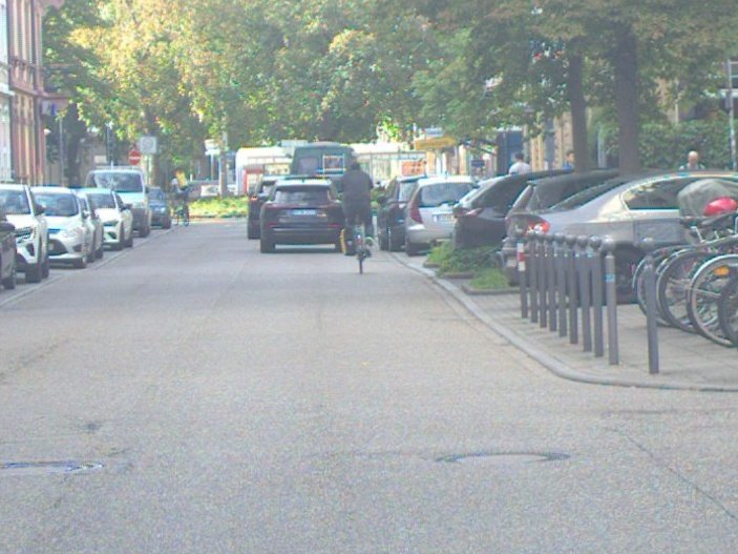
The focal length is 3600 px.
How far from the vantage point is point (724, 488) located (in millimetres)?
16601

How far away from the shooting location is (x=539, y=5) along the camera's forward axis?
1750 inches

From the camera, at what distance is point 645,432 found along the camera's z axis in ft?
66.8

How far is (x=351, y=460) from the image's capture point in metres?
18.7
